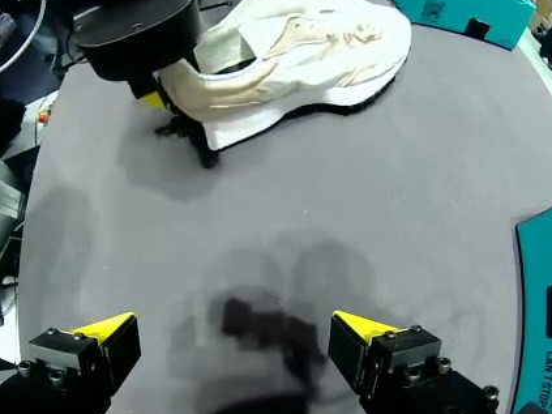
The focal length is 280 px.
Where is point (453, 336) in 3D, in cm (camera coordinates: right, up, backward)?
(18.3, -12.3, -21.2)

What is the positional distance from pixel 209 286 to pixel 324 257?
0.105 m

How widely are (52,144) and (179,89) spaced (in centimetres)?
24.3

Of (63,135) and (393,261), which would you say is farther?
(63,135)

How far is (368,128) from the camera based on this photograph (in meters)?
0.284

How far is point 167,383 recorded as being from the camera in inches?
7.92

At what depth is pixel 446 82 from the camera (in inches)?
12.30

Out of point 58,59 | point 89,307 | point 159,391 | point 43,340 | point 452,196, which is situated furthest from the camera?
point 58,59

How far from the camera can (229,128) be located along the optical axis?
0.888 feet

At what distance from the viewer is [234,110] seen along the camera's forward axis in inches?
10.11

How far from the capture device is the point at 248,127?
27.4cm

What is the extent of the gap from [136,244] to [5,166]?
0.645m

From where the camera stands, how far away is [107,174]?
27.2cm

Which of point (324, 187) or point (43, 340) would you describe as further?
point (324, 187)

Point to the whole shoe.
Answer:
(313, 42)

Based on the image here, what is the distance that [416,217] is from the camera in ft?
0.825

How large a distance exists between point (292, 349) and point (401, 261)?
126 mm

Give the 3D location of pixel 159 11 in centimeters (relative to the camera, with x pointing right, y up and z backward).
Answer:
(-5.0, 9.3, -9.7)
